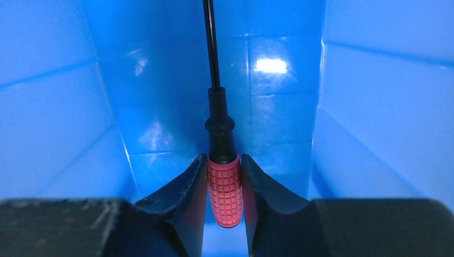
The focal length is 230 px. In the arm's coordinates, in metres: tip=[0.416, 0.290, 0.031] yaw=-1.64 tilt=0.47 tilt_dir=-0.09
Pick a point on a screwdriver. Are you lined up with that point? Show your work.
Screwdriver: pixel (218, 126)
Where the gripper would land: (225, 157)
Gap right in the picture ~ -0.003 m
Gap up in the picture ~ 0.028 m
Picture right, in the arm's axes = (cos(yaw), sin(yaw)) = (cos(-1.64), sin(-1.64)) = (-0.069, -0.998)
Picture up, in the arm's axes = (-sin(yaw), cos(yaw)) = (0.998, -0.069)
Move = gap right * picture right + gap up * picture up = -0.003 * (-0.069, -0.998) + 0.028 * (0.998, -0.069) = (0.028, 0.001) m
Target = tip + move = (0.416, 0.290) + (0.028, 0.001) = (0.444, 0.291) m
Distance to move = sqrt(0.028**2 + 0.001**2) = 0.028 m
Lined up (within 0.02 m)? 0.028 >= 0.02, so no
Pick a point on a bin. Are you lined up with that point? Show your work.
Bin: pixel (53, 106)
Where the gripper would land: (225, 157)
Gap right in the picture ~ -0.069 m
Gap up in the picture ~ 0.048 m
Picture right, in the arm's axes = (cos(yaw), sin(yaw)) = (cos(-1.64), sin(-1.64)) = (-0.069, -0.998)
Picture up, in the arm's axes = (-sin(yaw), cos(yaw)) = (0.998, -0.069)
Move = gap right * picture right + gap up * picture up = -0.069 * (-0.069, -0.998) + 0.048 * (0.998, -0.069) = (0.053, 0.066) m
Target = tip + move = (0.416, 0.290) + (0.053, 0.066) = (0.469, 0.356) m
Distance to move = sqrt(0.053**2 + 0.066**2) = 0.085 m
Lined up (within 0.02 m)? 0.085 >= 0.02, so no
